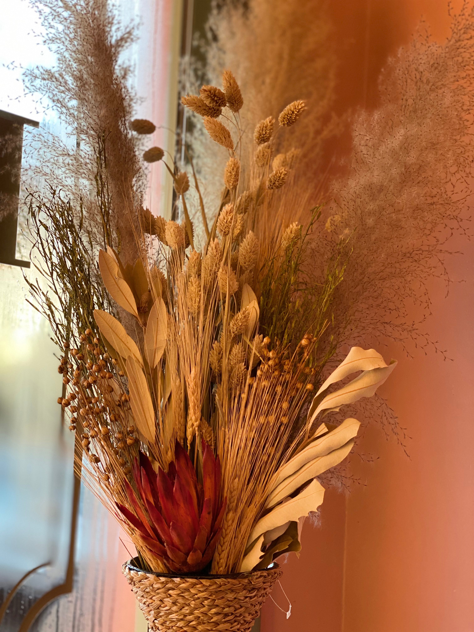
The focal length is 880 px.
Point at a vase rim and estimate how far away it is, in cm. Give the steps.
Pixel: (174, 575)
Endpoints: (124, 565), (278, 567)
Span in pixels = sqrt((278 - 124)^2 + (567 - 565)^2) = 154 px
True span: about 13.2 cm
Depth = focal length * true span / span in pixels = 880 * 13.2 / 154 = 75.4 cm
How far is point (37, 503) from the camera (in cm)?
89.1
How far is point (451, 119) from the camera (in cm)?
78.3
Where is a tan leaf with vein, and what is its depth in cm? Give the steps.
Pixel: (308, 473)
Endpoints: (265, 504), (353, 442)
Span in pixels = sqrt((353 - 265)^2 + (504 - 442)^2) = 108 px
True span: about 8.8 cm
Depth = focal length * true span / span in pixels = 880 * 8.8 / 108 = 71.7 cm
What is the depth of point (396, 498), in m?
0.980
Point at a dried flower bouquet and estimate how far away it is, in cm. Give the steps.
Pixel: (215, 370)
Endpoints: (196, 571), (230, 74)
Span in pixels = sqrt((230 - 196)^2 + (571 - 74)^2) = 498 px
True span: about 42.6 cm
Depth = focal length * true span / span in pixels = 880 * 42.6 / 498 = 75.3 cm
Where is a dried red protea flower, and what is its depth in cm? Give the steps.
Pixel: (178, 510)
Endpoints: (175, 443), (186, 572)
Span in pixels = sqrt((186 - 175)^2 + (572 - 443)^2) = 129 px
True span: about 10.4 cm
Depth = focal length * true span / span in pixels = 880 * 10.4 / 129 = 70.9 cm
